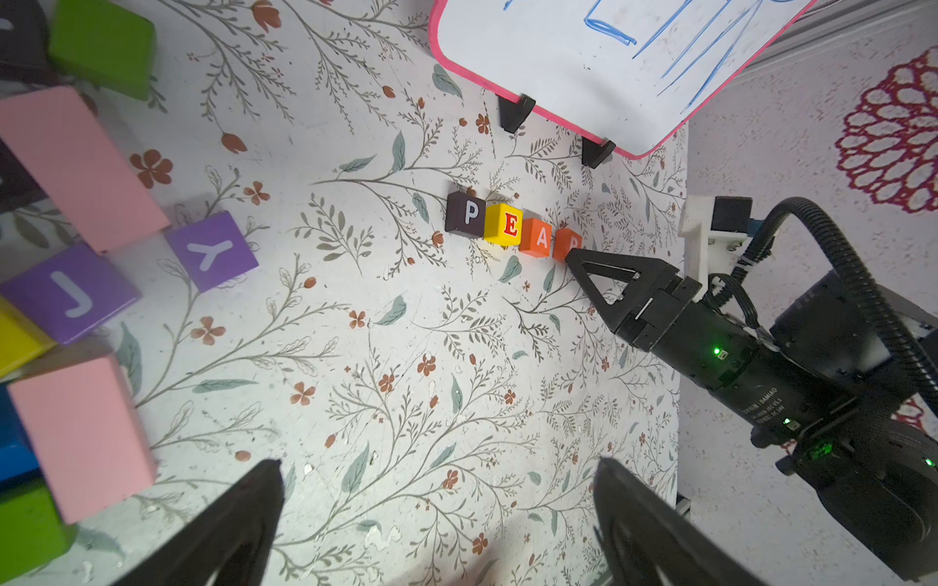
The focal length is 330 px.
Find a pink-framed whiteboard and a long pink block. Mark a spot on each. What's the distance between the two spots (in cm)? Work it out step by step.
Pink-framed whiteboard: pixel (620, 66), depth ≈ 28.9 cm
Long pink block: pixel (73, 406), depth ≈ 13.7 cm
Gap in the image plane ≈ 38.7 cm
Depth gap = 28.9 - 13.7 = 15.2 cm
Total distance = √(gap in the image plane² + depth gap²) = √(38.7² + 15.2²) = 41.6 cm
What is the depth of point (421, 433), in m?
0.261
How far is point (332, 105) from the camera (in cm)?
21.3
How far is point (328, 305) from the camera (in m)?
0.215
